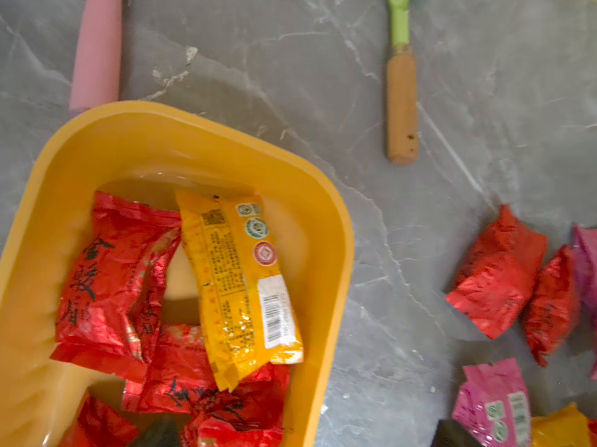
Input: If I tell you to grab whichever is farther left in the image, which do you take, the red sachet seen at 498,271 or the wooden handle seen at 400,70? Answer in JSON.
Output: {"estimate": "the wooden handle"}
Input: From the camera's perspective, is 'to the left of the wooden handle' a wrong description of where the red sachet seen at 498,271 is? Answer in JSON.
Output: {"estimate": "yes"}
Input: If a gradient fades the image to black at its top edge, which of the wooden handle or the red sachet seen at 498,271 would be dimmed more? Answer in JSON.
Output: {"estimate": "the wooden handle"}
